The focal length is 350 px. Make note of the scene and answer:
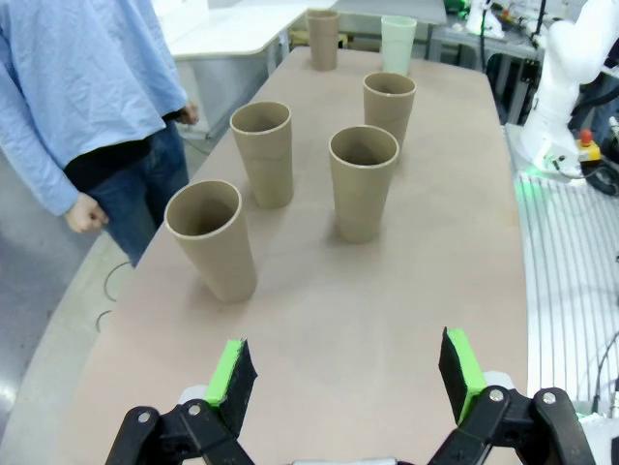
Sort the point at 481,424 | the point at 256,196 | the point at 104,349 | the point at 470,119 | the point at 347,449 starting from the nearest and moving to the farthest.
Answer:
the point at 481,424, the point at 347,449, the point at 104,349, the point at 256,196, the point at 470,119

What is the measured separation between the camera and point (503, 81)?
2.11 meters

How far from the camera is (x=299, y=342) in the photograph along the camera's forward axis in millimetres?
437

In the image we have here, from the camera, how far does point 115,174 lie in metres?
0.71

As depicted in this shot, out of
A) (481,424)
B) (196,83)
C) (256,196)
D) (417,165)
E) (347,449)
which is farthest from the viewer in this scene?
(196,83)

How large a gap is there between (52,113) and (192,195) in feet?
1.42

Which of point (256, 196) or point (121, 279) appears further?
point (121, 279)

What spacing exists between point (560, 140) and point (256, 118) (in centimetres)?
81.0

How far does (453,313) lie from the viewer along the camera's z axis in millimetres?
447

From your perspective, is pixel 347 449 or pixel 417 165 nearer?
pixel 347 449

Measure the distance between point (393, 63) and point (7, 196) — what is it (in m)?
2.99

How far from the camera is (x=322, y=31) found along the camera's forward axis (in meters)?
0.80

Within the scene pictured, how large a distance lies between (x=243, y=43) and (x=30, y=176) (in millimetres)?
881

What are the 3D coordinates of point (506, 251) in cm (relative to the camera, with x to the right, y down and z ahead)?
(31.6, 2.1, 50.5)

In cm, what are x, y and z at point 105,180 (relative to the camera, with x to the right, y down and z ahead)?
(-46.7, -13.1, 70.3)

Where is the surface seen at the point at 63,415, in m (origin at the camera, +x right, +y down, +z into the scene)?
(-1.107, 0.793, 1.150)

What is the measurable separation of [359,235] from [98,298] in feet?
5.13

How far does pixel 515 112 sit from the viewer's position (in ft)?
6.18

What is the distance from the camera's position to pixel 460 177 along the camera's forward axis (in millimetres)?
611

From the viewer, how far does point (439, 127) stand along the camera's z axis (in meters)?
0.71

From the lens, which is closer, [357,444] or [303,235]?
[357,444]

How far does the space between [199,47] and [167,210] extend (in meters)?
1.05

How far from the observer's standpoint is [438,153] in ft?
2.15
